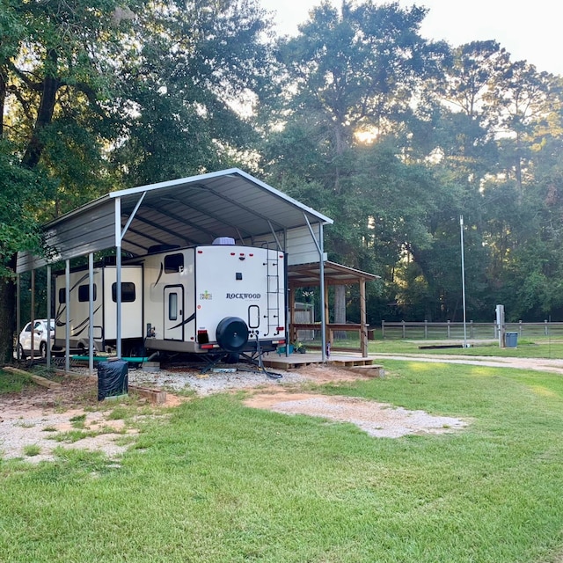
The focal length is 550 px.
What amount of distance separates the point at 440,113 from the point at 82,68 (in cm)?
2755

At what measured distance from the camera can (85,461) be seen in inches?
200

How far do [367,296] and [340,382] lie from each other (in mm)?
26836

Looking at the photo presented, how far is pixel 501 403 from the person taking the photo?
8.37 metres

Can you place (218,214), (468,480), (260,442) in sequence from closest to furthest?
(468,480) < (260,442) < (218,214)

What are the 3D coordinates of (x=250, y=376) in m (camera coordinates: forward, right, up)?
(11.48, -0.65, -1.99)

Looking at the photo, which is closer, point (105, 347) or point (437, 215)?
point (105, 347)

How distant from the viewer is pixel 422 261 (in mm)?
38938

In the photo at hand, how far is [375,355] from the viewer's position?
18375 mm

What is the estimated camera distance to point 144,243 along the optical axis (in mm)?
17969

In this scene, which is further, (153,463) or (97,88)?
(97,88)

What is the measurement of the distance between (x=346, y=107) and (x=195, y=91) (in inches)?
709

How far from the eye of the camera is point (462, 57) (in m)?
42.6

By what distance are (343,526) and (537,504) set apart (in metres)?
1.50

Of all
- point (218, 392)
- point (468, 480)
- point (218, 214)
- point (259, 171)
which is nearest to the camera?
point (468, 480)

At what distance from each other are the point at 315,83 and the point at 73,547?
1199 inches

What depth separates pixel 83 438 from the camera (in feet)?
19.9

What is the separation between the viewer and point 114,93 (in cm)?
1277

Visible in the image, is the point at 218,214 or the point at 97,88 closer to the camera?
the point at 97,88

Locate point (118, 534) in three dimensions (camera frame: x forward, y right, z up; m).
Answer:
(3.45, -1.02, -1.58)

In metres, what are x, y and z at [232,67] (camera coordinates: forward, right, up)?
(17.03, -1.51, 6.62)

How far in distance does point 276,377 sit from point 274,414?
3.97 metres

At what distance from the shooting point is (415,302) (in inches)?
1606
